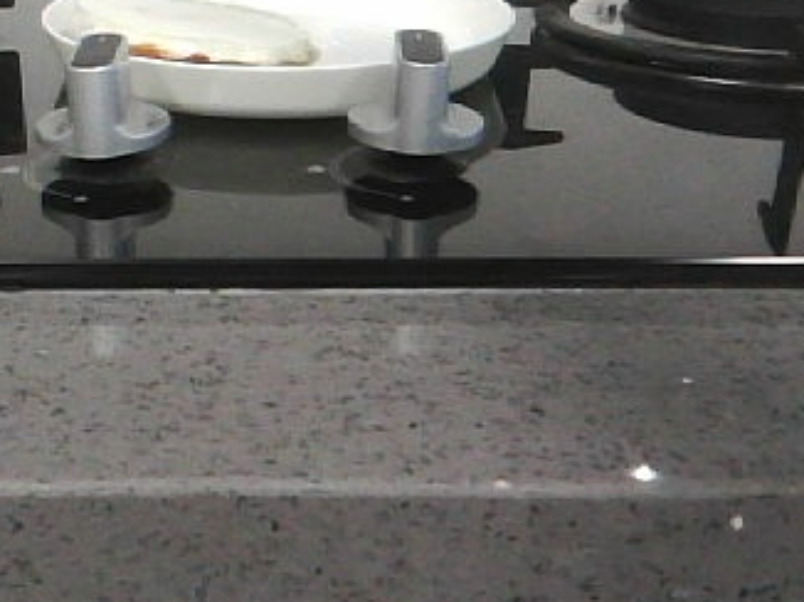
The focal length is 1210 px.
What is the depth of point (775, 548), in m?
0.234
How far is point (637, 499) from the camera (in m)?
0.232
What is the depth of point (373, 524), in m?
0.234
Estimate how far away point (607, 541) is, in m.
0.234
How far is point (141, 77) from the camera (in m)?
0.410
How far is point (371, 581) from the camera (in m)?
0.239
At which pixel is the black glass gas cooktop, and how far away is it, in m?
(250, 186), 0.411 m
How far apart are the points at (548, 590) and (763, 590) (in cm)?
4.2
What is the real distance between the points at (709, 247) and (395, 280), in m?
0.623
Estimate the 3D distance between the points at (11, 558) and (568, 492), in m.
0.109
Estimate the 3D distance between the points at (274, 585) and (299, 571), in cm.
0.6
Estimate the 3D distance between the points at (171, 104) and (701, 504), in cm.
23.4
